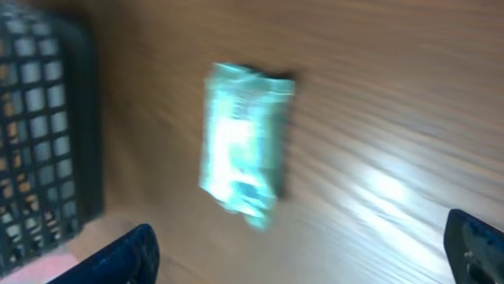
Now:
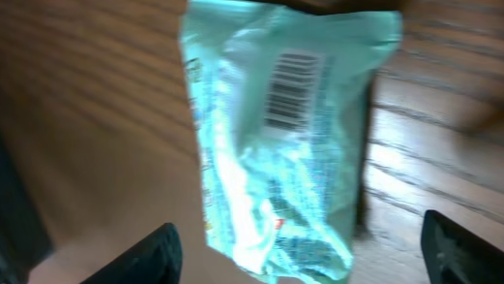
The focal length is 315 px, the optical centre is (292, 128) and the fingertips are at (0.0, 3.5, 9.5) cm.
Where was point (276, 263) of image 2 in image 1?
[234, 197]
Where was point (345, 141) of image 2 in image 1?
[266, 130]
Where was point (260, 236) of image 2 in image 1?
[227, 180]
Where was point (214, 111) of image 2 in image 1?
[216, 113]
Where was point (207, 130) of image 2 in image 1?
[210, 121]
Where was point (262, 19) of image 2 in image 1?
[243, 77]
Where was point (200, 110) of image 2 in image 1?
[212, 112]
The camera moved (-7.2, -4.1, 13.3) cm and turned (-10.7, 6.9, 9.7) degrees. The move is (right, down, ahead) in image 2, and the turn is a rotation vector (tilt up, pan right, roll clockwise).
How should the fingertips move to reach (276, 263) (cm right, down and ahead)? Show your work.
Same point in image 1: (234, 197)
Lens distortion: small
Without the rotation = (234, 197) rotated by (10.7, -6.9, -9.7) degrees = (204, 150)
Shift in y = 150 − 263 = -113 px
Pixels from centre = 150 − 128 = 22 px
Depth = (focal length × move down − pixels from centre × move ahead) / shift = (315 × (-4.1) − 22 × 13.3) / (-113) = (-1291.5 − 292.6) / (-113) = -1584.1 / (-113) = 14.0 cm
Right of the camera = (x − centre x) × depth / focal length = (276 − 292) × 14.0 / 315 = -0.7 cm
Down from the camera = (y − centre y) × depth / focal length = (263 − 128) × 14.0 / 315 = 6.0 cm
Offset = (right, down, depth) − fingertips = (-0.7, 6.0, 14.0) − (0.0, 3.5, 9.5) = (-0.7, 2.5, 4.5) cm
Between the fingers? no
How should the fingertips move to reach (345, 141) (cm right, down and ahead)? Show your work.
Same point in image 1: (266, 130)
Lens distortion: small
Without the rotation = (266, 130) rotated by (10.7, -6.9, -9.7) degrees = (222, 78)
Shift in x = 222 − 345 = -123 px
Pixels from centre = 222 − 292 = -70 px
Depth = (focal length × move right − pixels from centre × move ahead) / shift = (315 × (-7.2) − (-70) × 13.3) / (-123) = (-2268 − (-931)) / (-123) = -1337 / (-123) = 10.9 cm
Right of the camera = (x − centre x) × depth / focal length = (345 − 292) × 10.9 / 315 = 1.8 cm
Down from the camera = (y − centre y) × depth / focal length = (141 − 128) × 10.9 / 315 = 0.4 cm
Offset = (right, down, depth) − fingertips = (1.8, 0.4, 10.9) − (0.0, 3.5, 9.5) = (1.8, -3.1, 1.4) cm
Between the fingers? no
